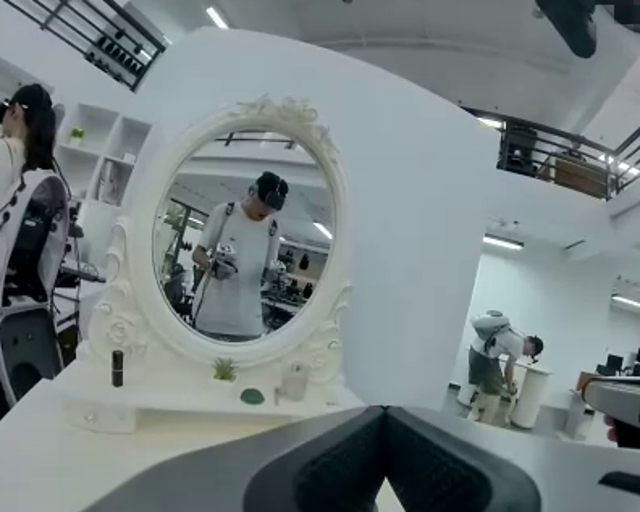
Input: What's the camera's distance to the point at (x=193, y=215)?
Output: approx. 61.4 centimeters
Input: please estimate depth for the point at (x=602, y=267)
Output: approx. 228.2 centimeters
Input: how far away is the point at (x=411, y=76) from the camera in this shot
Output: approx. 321.0 centimeters
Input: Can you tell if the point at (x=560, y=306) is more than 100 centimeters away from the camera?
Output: yes
